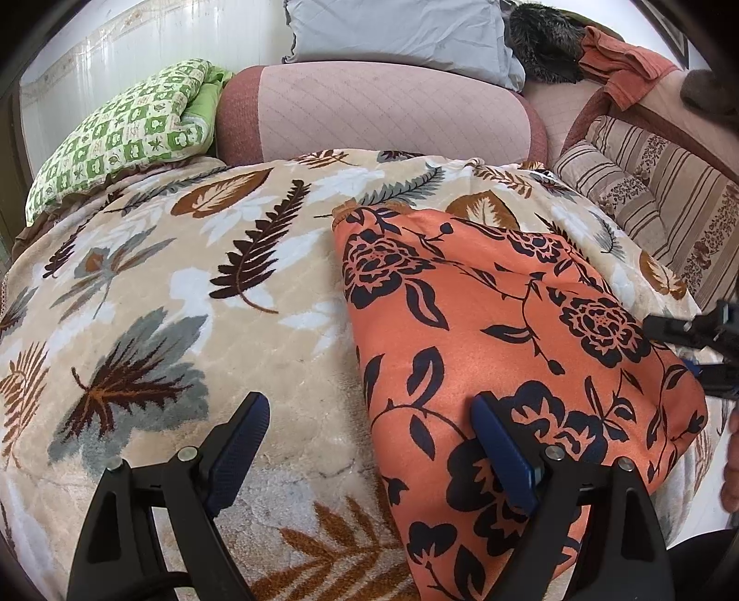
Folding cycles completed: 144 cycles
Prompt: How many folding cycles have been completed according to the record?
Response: 144 cycles

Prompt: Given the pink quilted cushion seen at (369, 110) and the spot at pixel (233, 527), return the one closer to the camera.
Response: spot at pixel (233, 527)

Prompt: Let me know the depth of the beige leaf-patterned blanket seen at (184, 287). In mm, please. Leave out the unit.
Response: 214

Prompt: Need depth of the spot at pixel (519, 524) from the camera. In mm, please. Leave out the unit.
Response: 73

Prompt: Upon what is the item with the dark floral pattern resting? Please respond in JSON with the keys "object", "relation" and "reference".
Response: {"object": "orange floral fabric item", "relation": "on", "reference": "beige leaf-patterned blanket"}

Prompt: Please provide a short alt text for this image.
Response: Gripper jaws before a floral fabric item on a leaf-patterned blanket.

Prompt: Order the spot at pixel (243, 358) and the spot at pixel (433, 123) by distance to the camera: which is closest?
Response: spot at pixel (243, 358)

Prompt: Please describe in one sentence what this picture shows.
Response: A wide-angle view shows an orange fabric item with a dark floral pattern lying on a beige leaf-patterned blanket, with black gripper jaws in the foreground and several pillows and cushions in the background.

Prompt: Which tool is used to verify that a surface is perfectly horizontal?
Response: A spirit level

